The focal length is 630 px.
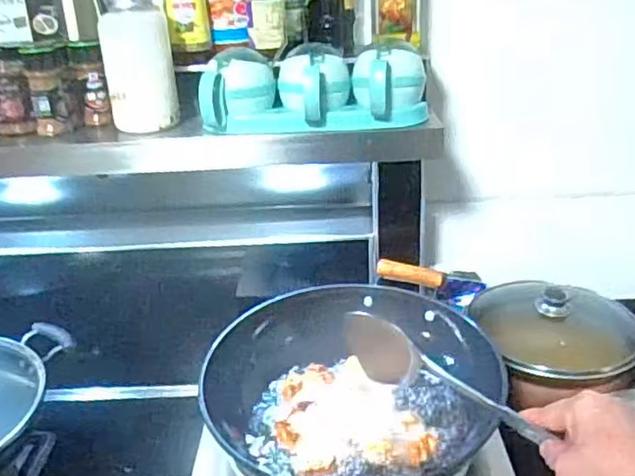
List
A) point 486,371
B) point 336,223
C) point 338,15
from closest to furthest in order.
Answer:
point 486,371, point 338,15, point 336,223

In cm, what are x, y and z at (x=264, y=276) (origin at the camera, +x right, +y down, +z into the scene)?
(-8.9, 6.4, 106.6)

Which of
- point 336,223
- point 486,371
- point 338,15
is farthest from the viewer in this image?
point 336,223

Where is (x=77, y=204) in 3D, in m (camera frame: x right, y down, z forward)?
(-0.456, -0.063, 1.203)

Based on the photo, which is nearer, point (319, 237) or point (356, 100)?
point (356, 100)

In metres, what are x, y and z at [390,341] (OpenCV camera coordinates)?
(0.086, 0.121, 0.740)

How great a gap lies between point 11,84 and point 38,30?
97 mm

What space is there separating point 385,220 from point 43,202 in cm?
65.4

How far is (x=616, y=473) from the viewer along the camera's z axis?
1.263 ft

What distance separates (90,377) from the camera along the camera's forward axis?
3.636ft

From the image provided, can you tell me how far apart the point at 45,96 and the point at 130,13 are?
0.142m

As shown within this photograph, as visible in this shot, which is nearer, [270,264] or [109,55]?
[109,55]

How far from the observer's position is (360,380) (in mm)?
807

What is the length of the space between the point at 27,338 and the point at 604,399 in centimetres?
79.8

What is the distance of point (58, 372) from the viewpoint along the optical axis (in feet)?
3.556

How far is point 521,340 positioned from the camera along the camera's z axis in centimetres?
93.0

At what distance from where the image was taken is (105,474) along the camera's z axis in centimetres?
84.4

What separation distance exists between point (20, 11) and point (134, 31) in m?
0.232

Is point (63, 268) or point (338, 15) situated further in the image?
point (63, 268)

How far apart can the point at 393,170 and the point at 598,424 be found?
0.533 meters

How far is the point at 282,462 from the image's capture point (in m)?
0.689

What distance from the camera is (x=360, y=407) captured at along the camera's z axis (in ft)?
2.519

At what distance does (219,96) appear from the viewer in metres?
0.724
